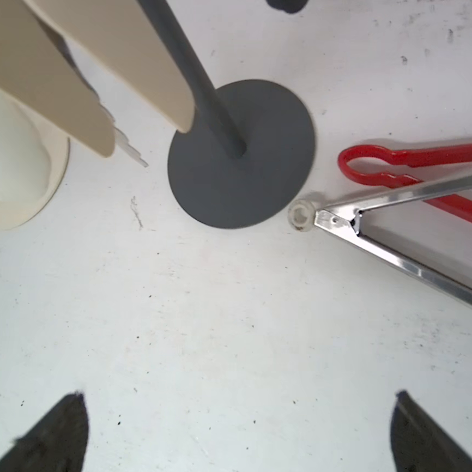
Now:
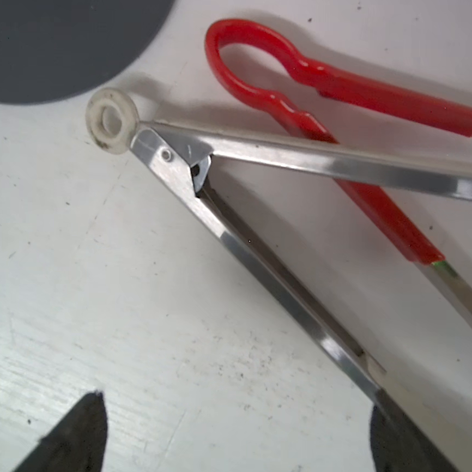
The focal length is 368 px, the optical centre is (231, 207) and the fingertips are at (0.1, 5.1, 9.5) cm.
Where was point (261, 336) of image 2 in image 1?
[426, 316]
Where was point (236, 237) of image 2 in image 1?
[388, 254]
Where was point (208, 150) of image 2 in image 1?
[356, 210]
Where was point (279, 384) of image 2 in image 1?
[450, 346]
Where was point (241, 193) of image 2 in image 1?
[384, 233]
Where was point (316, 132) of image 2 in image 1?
[412, 182]
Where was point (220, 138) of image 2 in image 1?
[362, 200]
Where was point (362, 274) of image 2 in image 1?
out of view
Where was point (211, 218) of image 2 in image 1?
[369, 246]
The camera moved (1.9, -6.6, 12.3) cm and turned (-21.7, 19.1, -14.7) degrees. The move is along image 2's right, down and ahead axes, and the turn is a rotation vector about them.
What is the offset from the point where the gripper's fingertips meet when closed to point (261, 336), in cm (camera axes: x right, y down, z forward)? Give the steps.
In image 1: (426, 316)
Lens distortion: small
With the camera's turn undone = (426, 316) rotated by (21.7, -19.1, 14.7) degrees = (271, 195)
Shift in y = 195 - 336 = -141 px
Pixels from centre = 195 - 207 = -12 px
Depth = (focal length × move down - pixels from centre × move ahead) / shift = (368 × (-6.6) - (-12) × 12.3) / (-141) = (-2428.8 - (-147.6)) / (-141) = -2281.2 / (-141) = 16.2 cm
Right of the camera ≈ 1.3 cm
Down from the camera ≈ 5.3 cm
From the fingertips = (right, down, depth) - fingertips = (1.3, 5.3, 16.2) - (0.1, 5.1, 9.5) = (1.2, 0.2, 6.7) cm
Would closing now pinch that exact spot? no
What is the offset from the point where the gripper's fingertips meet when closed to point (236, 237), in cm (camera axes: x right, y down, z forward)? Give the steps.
In image 1: (388, 254)
Lens distortion: small
With the camera's turn undone = (388, 254) rotated by (21.7, -19.1, 14.7) degrees = (259, 135)
Shift in y = 135 - 237 = -102 px
Pixels from centre = 135 - 207 = -72 px
Depth = (focal length × move down - pixels from centre × move ahead) / shift = (368 × (-6.6) - (-72) × 12.3) / (-102) = (-2428.8 - (-885.6)) / (-102) = -1543.2 / (-102) = 15.1 cm
Right of the camera = (x - centre x) × depth / focal length = (236 - 231) × 15.1 / 368 = 0.2 cm
Down from the camera = (y - centre y) × depth / focal length = (237 - 207) × 15.1 / 368 = 1.2 cm
From the fingertips = (right, down, depth) - fingertips = (0.2, 1.2, 15.1) - (0.1, 5.1, 9.5) = (0.1, -3.9, 5.6) cm
Would closing now pinch that exact spot? no
